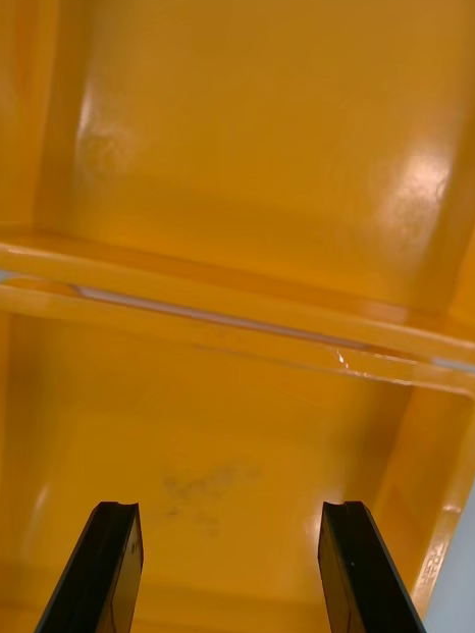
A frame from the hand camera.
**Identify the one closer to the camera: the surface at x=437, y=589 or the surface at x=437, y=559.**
the surface at x=437, y=559

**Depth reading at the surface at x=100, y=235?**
276 mm

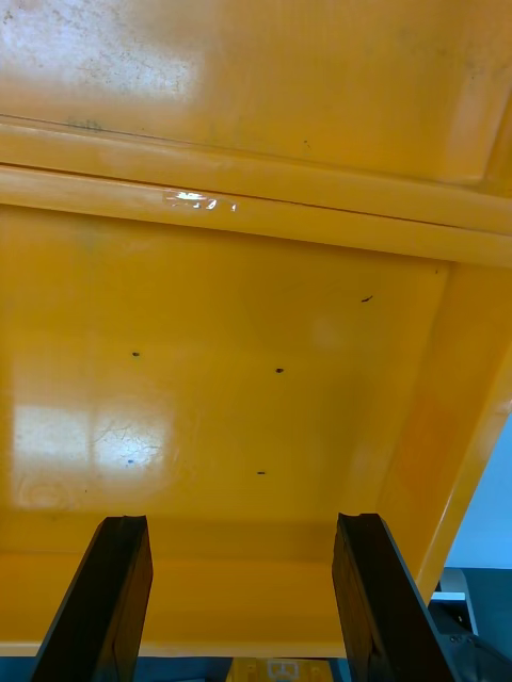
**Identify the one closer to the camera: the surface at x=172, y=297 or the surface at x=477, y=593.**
the surface at x=172, y=297

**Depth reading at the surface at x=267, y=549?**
342 mm

